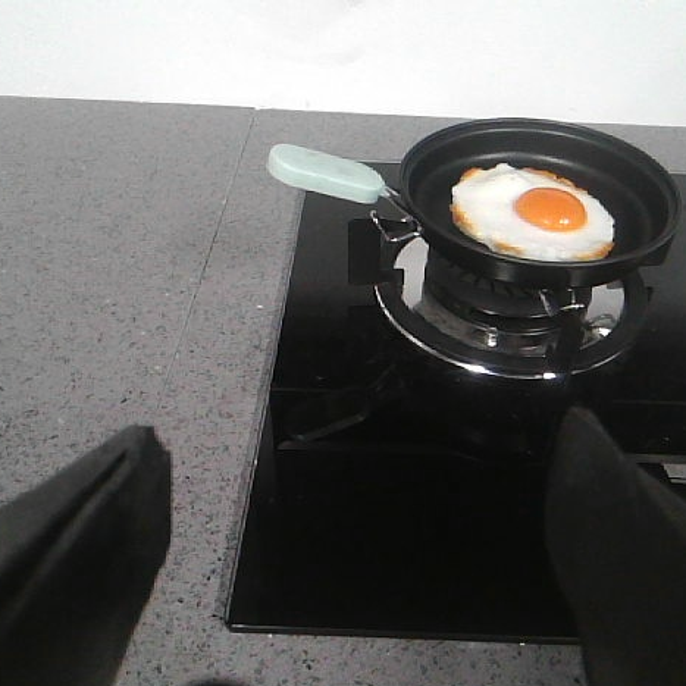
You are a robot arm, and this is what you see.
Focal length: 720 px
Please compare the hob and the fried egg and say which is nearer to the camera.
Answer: The hob.
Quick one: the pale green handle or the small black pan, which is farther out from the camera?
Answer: Looks like the small black pan.
